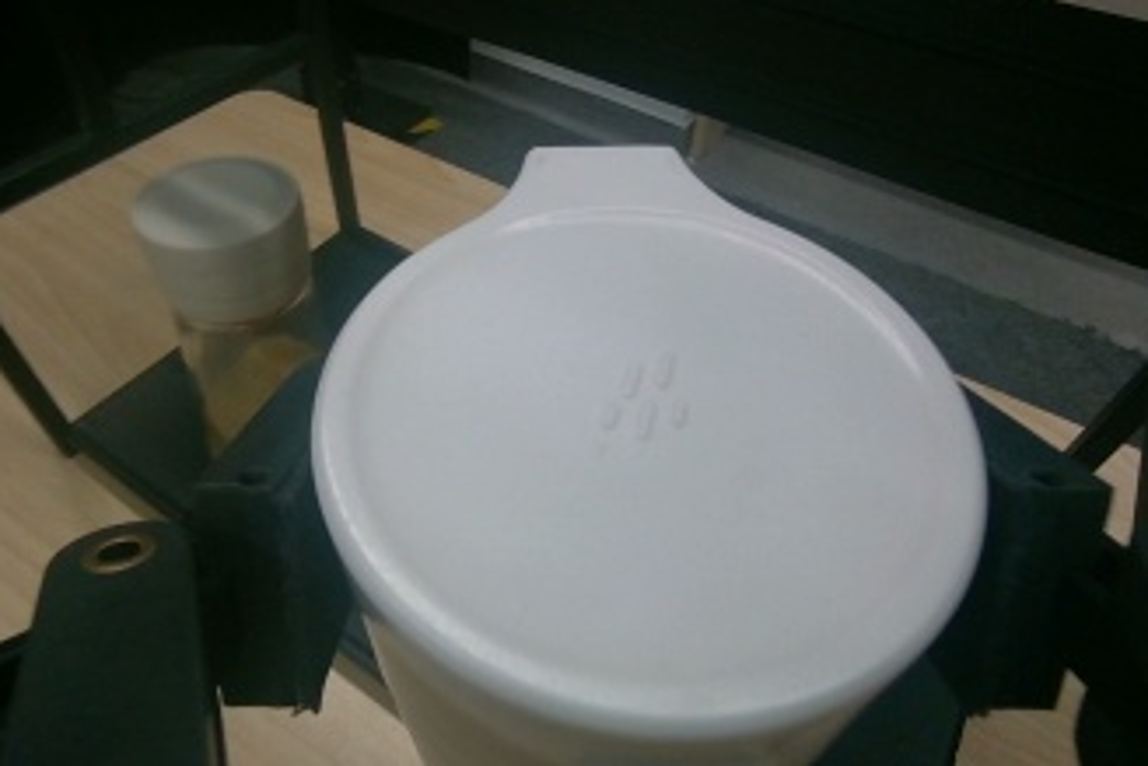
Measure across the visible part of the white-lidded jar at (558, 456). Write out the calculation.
True span ~ 6.1 cm
Edges: (313, 456), (981, 456)
Apparent span = 981 - 313 = 668 px
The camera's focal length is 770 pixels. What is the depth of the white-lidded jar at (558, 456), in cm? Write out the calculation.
Depth = focal length * true span / apparent span = 770 * 6.1 / 668 = 7.0 cm
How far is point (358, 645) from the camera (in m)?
0.331
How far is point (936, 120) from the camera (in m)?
0.231
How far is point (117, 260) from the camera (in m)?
0.527
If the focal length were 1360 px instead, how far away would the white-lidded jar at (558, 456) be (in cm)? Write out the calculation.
Depth = focal length * true span / apparent span = 1360 * 6.1 / 668 = 12.4 cm
